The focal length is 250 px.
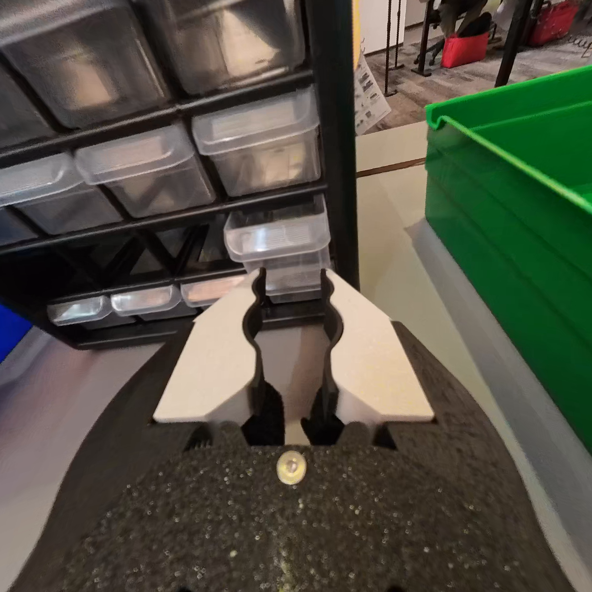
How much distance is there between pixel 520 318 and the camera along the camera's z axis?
0.15m

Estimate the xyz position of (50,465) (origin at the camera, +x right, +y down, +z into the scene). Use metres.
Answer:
(-0.174, 0.120, 0.176)

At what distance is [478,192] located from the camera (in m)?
0.17

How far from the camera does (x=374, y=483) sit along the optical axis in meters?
0.05

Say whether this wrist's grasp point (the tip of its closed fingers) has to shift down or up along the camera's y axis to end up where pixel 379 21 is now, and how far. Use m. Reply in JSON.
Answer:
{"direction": "up", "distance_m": 4.759}

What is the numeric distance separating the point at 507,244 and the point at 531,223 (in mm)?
24

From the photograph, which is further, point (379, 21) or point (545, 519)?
point (379, 21)

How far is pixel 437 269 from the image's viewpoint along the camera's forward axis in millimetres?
223

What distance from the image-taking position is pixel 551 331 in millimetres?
130

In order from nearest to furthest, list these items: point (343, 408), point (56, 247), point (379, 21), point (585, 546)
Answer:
point (343, 408) → point (585, 546) → point (56, 247) → point (379, 21)

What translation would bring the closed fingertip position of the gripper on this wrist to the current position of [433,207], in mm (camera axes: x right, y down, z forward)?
(138, -73, 95)

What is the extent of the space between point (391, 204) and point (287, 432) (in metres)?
0.28

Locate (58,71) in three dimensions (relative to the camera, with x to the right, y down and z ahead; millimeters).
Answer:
(-93, -88, 97)

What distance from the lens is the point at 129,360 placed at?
226 millimetres

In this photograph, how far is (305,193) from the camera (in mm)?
133

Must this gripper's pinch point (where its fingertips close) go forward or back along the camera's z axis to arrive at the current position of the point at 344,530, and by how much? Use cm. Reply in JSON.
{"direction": "back", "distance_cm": 11.0}

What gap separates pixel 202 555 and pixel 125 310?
0.19 metres

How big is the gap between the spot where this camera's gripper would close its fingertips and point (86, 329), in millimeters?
213

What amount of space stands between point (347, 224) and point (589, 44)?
15.263ft

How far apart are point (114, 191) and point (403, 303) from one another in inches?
8.29

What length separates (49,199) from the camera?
13.3 centimetres

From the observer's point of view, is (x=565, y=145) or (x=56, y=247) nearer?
(x=56, y=247)

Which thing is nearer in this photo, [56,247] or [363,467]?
[363,467]

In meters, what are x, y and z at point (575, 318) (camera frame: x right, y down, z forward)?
(0.128, 0.011, 0.114)

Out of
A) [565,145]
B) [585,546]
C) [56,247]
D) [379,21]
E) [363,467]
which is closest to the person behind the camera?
[363,467]

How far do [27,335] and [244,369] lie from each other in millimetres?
354

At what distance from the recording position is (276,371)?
0.19 metres
